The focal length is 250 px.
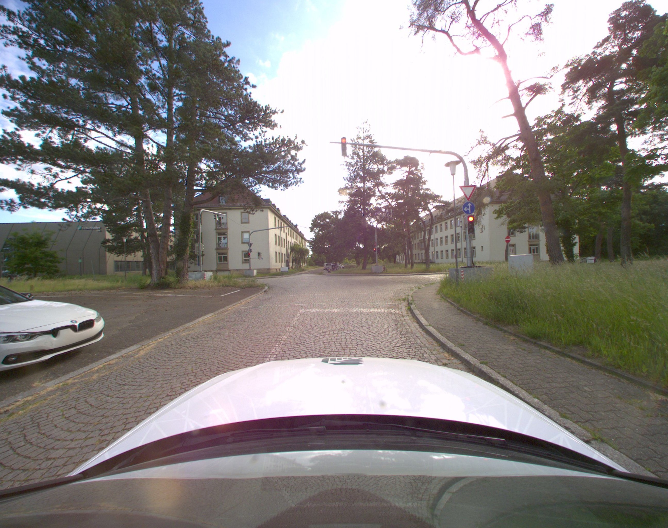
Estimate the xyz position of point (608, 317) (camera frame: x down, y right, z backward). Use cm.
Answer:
(82, 404, -375)

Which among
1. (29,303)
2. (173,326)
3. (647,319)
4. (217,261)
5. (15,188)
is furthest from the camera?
(217,261)

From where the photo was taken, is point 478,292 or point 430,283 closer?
point 478,292

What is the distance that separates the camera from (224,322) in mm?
7032

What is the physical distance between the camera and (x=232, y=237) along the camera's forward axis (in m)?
44.2

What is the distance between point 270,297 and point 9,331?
8.55 metres

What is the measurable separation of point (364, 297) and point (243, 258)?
3797cm

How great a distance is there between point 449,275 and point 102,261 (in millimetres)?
56552

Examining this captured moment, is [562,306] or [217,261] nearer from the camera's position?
[562,306]

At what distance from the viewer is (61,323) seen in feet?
13.6

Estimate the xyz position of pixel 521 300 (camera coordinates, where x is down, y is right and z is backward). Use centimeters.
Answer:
(87, 421, -575)

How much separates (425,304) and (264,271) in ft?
129

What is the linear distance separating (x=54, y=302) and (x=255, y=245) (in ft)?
134

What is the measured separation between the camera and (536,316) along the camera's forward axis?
16.0ft

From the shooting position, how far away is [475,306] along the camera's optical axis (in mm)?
6473

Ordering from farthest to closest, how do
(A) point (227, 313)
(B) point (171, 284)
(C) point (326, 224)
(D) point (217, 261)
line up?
1. (C) point (326, 224)
2. (D) point (217, 261)
3. (B) point (171, 284)
4. (A) point (227, 313)

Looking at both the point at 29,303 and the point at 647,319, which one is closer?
the point at 647,319

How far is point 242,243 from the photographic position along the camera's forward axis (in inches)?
1743

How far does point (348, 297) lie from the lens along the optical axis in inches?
435

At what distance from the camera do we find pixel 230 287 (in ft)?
53.4

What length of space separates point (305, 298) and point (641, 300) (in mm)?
9730

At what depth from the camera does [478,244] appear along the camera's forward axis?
4945cm

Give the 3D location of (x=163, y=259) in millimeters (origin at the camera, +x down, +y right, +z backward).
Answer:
(-179, -11742, -16716)
